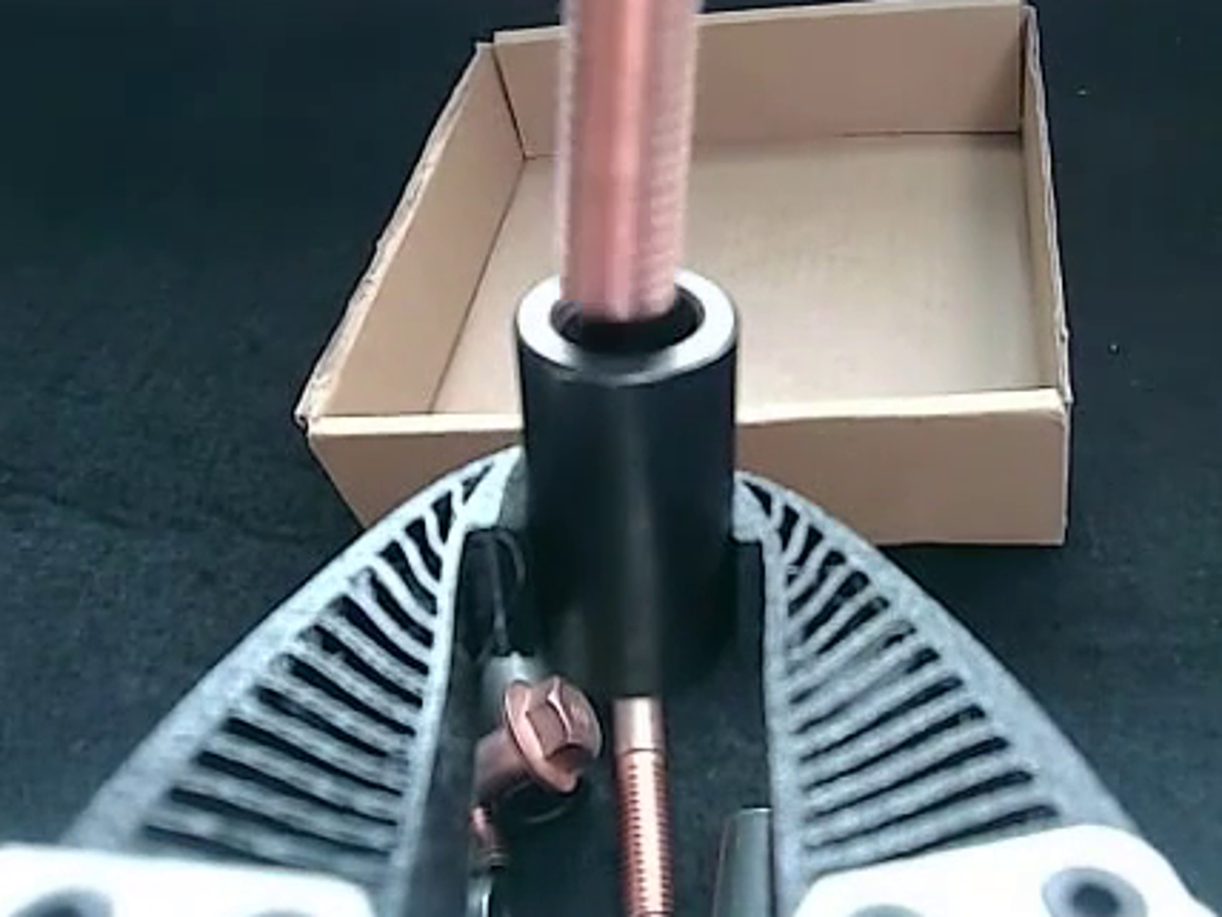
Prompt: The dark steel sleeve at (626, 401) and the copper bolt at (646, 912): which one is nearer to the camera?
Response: I'd say the dark steel sleeve.

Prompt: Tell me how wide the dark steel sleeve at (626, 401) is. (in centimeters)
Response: I'd estimate 1.8 cm.

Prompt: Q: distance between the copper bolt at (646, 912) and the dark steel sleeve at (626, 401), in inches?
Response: Estimated: 6.3 in.

